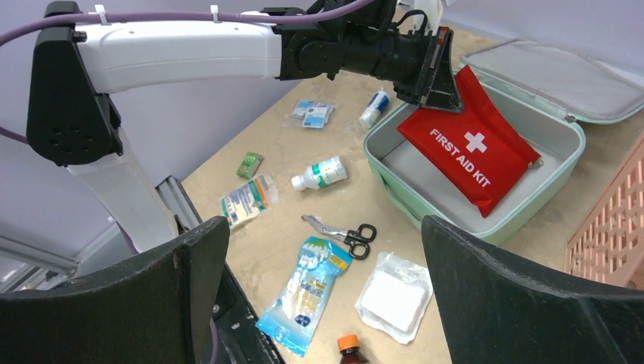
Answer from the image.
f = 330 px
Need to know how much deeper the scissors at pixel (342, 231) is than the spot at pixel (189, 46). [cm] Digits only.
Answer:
25.9
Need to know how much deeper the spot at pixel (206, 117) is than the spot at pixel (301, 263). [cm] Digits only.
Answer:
21.8
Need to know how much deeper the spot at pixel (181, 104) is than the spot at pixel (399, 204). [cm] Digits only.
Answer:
18.6
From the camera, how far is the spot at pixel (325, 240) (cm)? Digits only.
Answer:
56.3
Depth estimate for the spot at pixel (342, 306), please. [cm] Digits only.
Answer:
50.6
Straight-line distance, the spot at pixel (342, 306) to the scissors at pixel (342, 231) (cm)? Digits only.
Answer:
12.4
